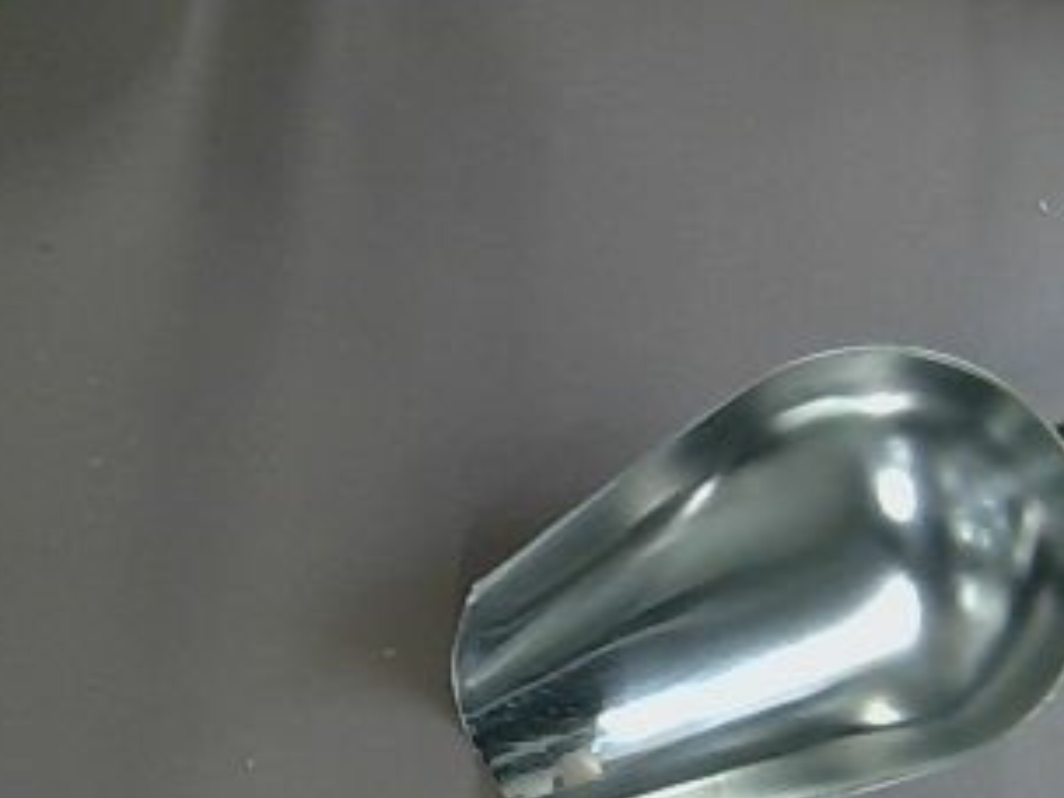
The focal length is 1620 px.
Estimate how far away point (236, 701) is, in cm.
39.5
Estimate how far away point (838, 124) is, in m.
0.415
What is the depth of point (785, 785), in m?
0.378
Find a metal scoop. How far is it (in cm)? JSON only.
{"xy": [831, 593], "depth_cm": 37.9}
